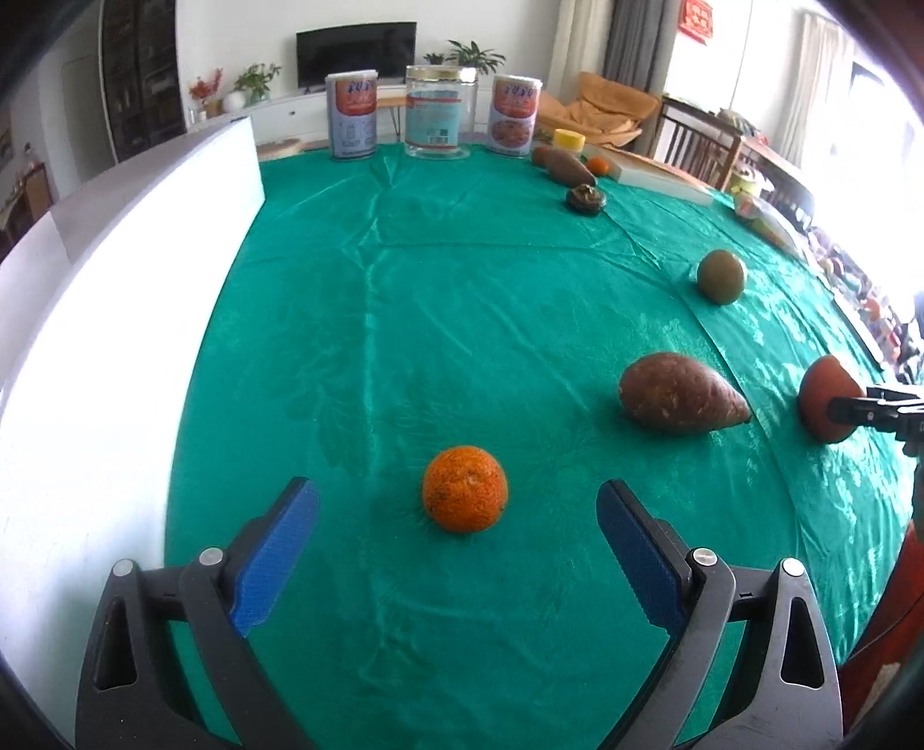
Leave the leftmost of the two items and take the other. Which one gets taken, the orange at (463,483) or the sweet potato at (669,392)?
The sweet potato.
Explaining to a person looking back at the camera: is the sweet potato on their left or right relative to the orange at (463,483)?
Left.
